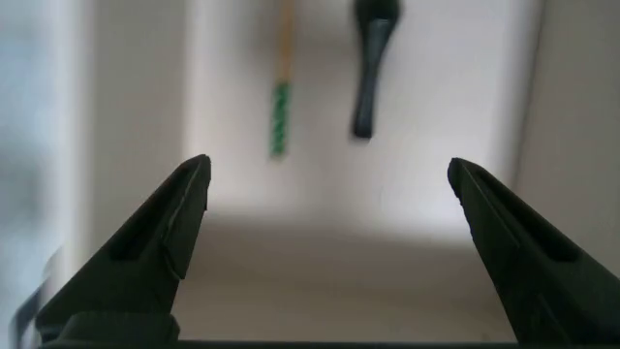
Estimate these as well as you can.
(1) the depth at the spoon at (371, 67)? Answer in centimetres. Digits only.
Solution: 29.7
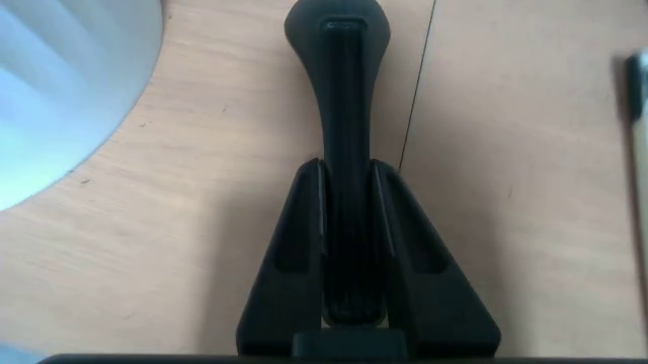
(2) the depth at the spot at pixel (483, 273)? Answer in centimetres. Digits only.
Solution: 15.7
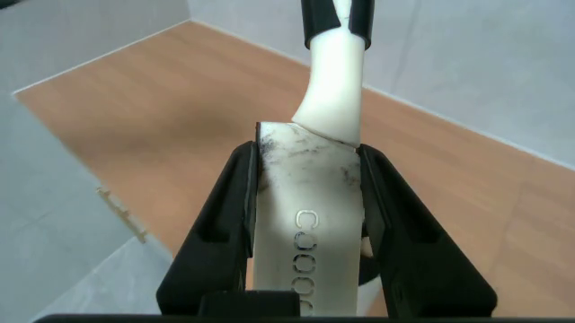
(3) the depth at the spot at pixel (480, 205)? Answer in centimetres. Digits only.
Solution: 55.5
